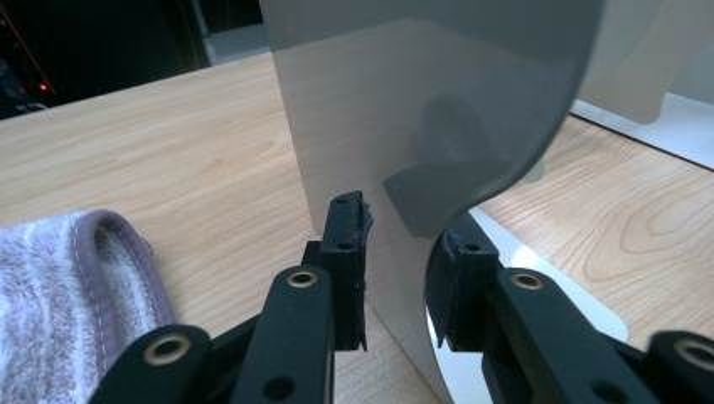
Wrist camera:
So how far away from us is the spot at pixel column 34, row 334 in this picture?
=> Around 135 mm.
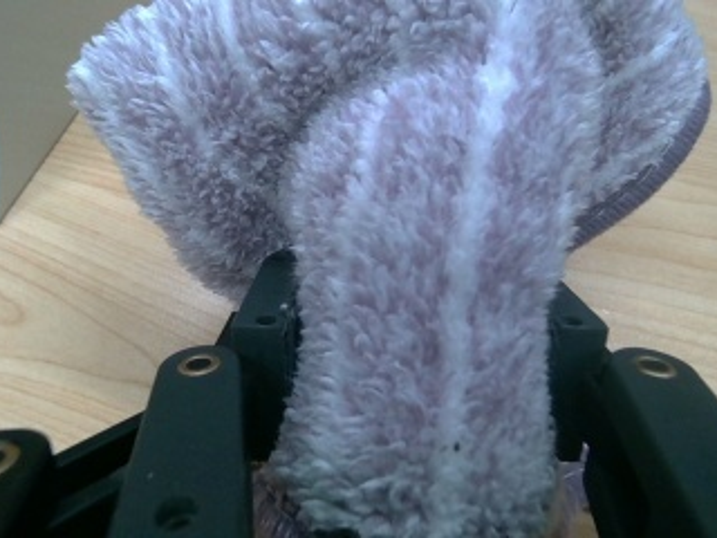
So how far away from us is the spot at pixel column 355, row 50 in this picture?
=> Around 75 mm.
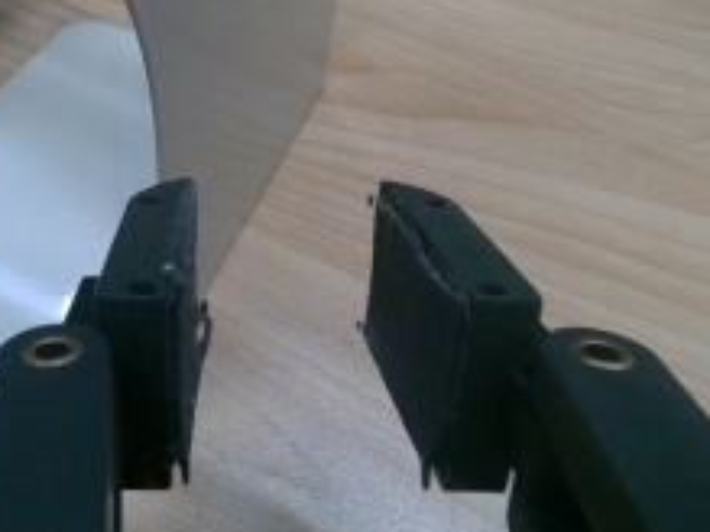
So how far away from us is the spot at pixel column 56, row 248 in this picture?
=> Around 159 mm.
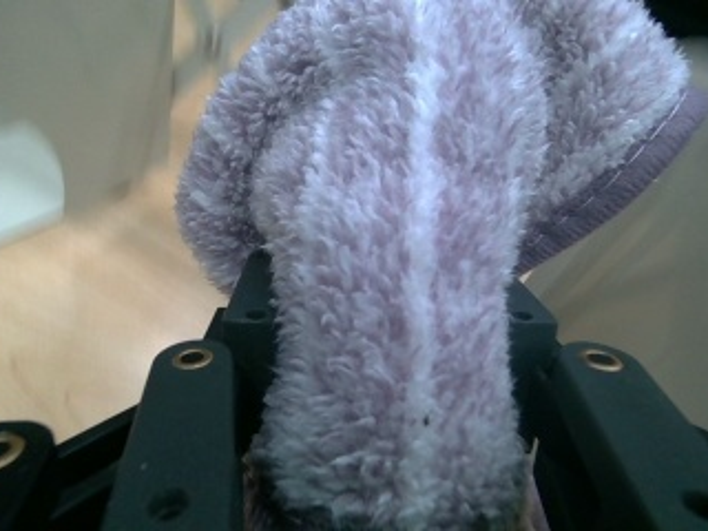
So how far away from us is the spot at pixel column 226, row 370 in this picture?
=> Around 69 mm.
